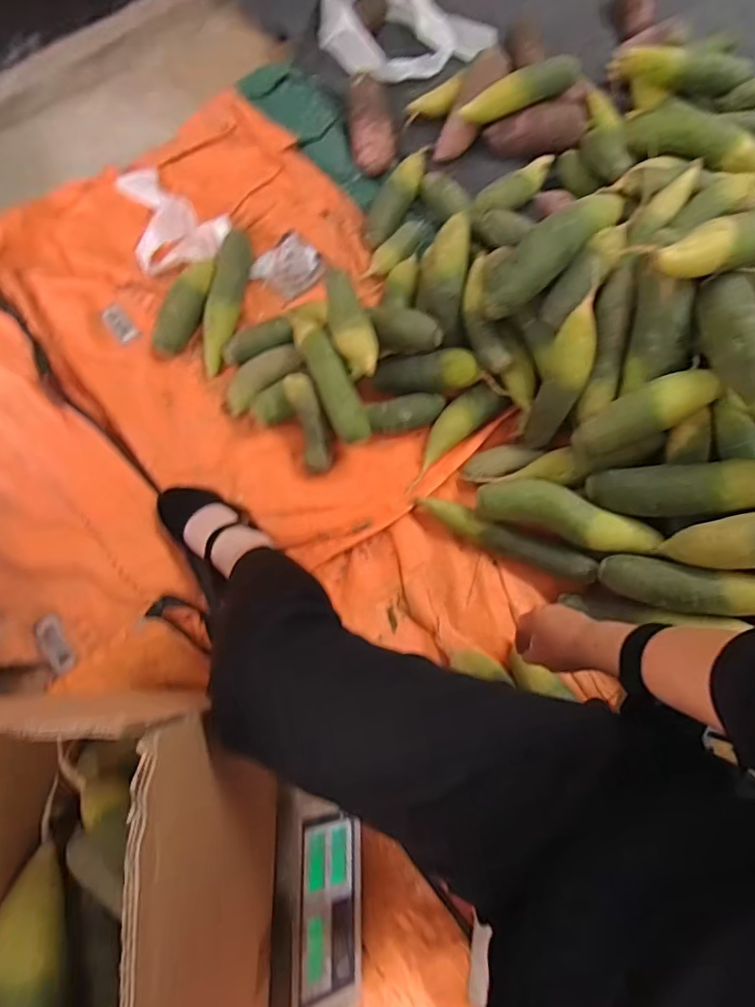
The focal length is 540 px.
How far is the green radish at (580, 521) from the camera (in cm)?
71.8
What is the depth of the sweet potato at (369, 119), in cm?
98.5
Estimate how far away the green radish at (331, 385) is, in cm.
80.0
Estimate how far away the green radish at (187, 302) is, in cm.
89.6
